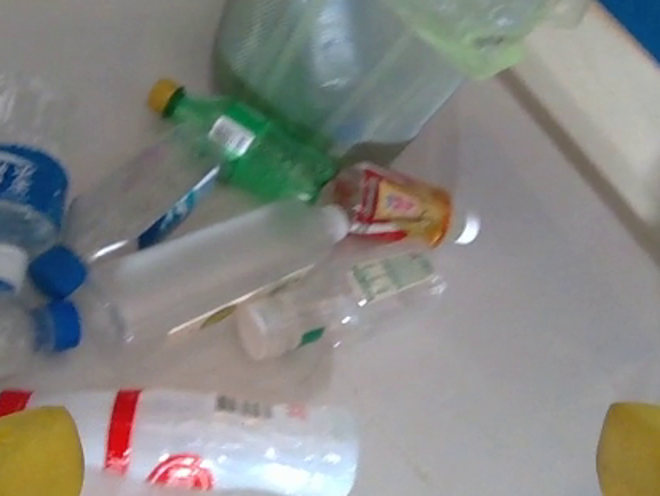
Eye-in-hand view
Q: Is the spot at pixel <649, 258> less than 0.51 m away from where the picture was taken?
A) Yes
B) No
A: B
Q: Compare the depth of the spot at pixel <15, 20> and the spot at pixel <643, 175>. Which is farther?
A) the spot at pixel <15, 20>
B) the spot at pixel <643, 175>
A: B
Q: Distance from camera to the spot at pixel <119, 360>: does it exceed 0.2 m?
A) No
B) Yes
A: B
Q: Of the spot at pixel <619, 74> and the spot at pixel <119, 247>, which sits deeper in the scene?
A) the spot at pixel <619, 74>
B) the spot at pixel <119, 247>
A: A
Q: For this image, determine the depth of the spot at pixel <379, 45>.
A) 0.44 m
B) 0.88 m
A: A
